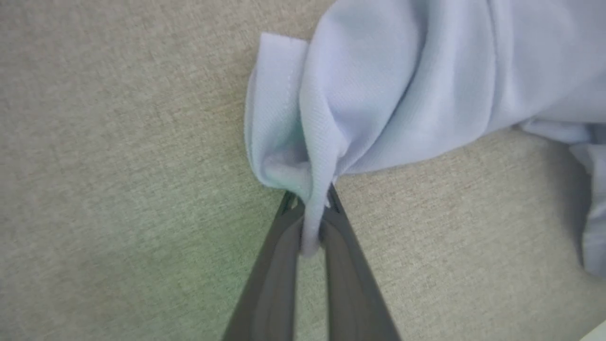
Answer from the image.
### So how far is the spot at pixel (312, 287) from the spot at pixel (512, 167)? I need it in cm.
roughly 11.5 cm

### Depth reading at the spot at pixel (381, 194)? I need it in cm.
10.3 cm from the camera.

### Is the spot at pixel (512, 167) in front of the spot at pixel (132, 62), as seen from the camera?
no

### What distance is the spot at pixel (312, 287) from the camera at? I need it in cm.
It's about 10.1 cm away.

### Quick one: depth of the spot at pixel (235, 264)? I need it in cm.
It's 9.5 cm away.

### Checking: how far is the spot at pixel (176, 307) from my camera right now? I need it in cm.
I'd say 9.3 cm.

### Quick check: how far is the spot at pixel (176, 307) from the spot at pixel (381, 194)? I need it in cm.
Roughly 9.7 cm in a straight line.

